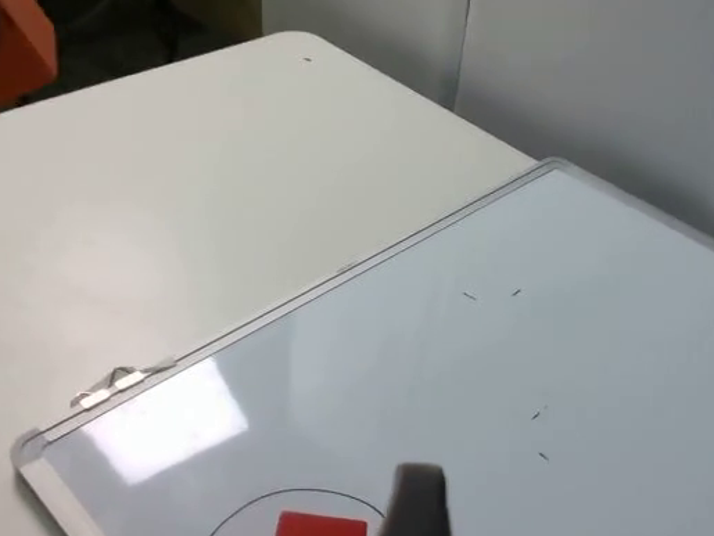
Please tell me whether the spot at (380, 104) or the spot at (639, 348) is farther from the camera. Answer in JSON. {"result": "spot at (380, 104)"}
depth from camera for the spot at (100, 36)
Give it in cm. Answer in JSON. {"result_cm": 258.4}
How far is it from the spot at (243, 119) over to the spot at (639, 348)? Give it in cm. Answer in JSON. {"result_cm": 47.9}
